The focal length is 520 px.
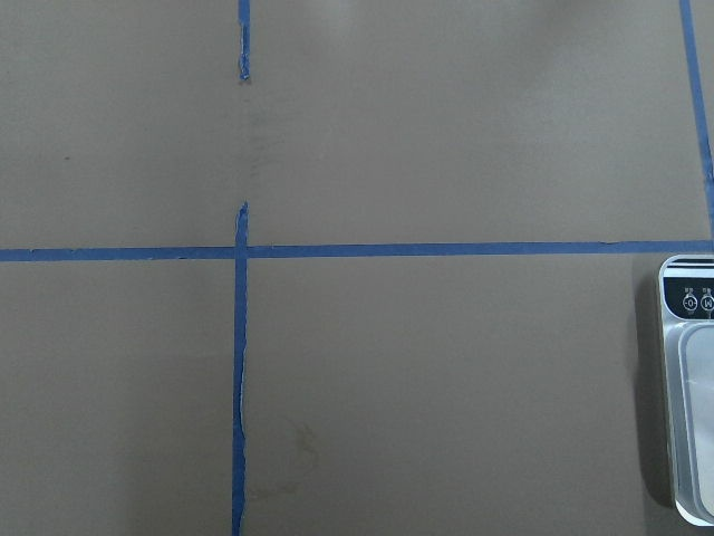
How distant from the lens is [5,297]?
408 millimetres

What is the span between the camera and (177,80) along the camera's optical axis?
43.8 cm

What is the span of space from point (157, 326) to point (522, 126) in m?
0.34

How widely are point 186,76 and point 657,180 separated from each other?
410 mm

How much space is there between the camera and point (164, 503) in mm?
390

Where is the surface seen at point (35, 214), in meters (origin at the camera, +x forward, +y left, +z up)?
(0.418, 0.260, 0.045)

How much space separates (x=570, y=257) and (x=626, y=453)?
0.16 metres

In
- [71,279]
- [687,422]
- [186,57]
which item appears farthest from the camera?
[186,57]

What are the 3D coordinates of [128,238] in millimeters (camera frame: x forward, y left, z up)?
(418, 184, 26)

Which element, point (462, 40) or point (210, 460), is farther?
point (462, 40)

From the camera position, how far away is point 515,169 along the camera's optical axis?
438 millimetres

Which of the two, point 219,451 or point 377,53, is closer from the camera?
point 219,451

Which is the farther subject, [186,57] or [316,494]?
[186,57]

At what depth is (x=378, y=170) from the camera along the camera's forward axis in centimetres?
43.4

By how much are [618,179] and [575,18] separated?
0.15 meters

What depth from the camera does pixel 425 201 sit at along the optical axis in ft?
1.42

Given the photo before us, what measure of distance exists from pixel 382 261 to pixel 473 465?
17.4 cm

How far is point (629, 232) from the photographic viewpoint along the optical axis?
43.4 centimetres

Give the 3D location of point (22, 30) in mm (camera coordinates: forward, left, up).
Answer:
(440, 286, 205)

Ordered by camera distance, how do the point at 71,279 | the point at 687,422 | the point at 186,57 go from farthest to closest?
1. the point at 186,57
2. the point at 71,279
3. the point at 687,422

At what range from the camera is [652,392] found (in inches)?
16.38

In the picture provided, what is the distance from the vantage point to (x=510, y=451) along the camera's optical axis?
0.41 meters

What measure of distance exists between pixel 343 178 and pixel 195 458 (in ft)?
0.82
